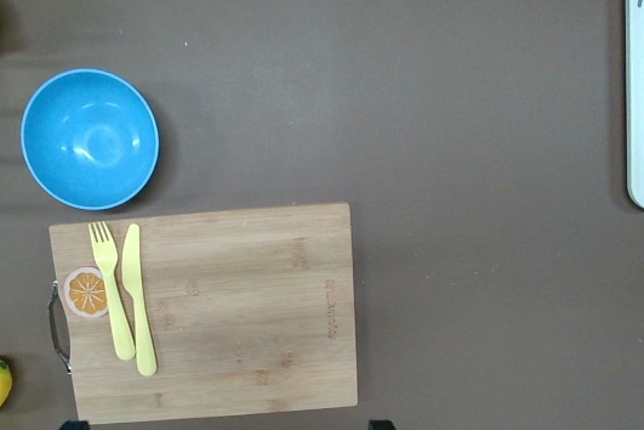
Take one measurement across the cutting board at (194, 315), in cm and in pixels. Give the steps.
Real span ~ 32.2 cm
Edges: (69, 324), (353, 304)
Span in the image = sqrt((353 - 69)**2 + (324 - 304)**2) = 285 px
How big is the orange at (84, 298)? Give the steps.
Real span ~ 5.5 cm
Edges: (84, 267), (84, 316)
Span in the image = 316 - 267 = 49 px
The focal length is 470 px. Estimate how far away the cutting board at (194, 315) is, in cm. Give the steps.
Distance = focal length * real span / span in the image = 470 * 32.2 / 285 = 53.1 cm
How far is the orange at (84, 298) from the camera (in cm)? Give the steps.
Distance = focal length * real span / span in the image = 470 * 5.5 / 49 = 52.8 cm
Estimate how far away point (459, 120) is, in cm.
51.2
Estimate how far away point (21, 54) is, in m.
0.496
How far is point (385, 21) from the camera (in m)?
0.495
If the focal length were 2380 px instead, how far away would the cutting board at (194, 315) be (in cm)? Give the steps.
Distance = focal length * real span / span in the image = 2380 * 32.2 / 285 = 268.9 cm
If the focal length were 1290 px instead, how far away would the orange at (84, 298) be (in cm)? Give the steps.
Distance = focal length * real span / span in the image = 1290 * 5.5 / 49 = 144.8 cm
